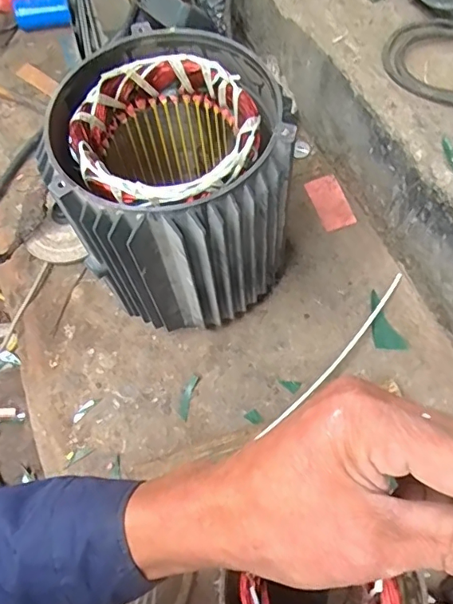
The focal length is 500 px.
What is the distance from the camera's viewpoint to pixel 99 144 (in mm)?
520

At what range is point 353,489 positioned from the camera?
0.187 meters

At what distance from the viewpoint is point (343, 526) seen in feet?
0.602

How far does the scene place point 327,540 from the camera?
18.5 centimetres

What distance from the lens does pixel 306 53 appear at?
2.289 ft

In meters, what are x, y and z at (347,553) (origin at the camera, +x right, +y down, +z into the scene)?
(0.044, 0.091, 0.182)

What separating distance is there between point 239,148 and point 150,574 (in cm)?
35.1

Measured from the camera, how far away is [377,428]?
0.184 m

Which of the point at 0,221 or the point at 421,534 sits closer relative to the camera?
the point at 421,534

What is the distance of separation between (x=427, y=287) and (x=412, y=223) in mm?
89

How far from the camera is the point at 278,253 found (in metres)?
0.618

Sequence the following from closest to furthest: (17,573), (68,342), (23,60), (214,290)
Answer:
(17,573) < (214,290) < (68,342) < (23,60)

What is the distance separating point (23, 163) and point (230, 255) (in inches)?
17.89

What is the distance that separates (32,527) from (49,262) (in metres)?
0.537

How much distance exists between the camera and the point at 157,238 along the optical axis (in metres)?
0.463

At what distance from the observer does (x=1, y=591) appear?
0.233 metres

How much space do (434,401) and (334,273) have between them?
20.9 cm

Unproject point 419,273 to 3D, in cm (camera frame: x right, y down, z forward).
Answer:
(25.3, -3.8, 65.4)

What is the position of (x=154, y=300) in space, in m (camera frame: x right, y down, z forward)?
(-0.081, -0.002, 0.561)

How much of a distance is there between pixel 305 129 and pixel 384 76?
0.184m

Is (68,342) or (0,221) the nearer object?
(68,342)

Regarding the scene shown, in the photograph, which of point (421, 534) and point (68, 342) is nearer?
point (421, 534)

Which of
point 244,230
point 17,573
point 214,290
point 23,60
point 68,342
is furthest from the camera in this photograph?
point 23,60
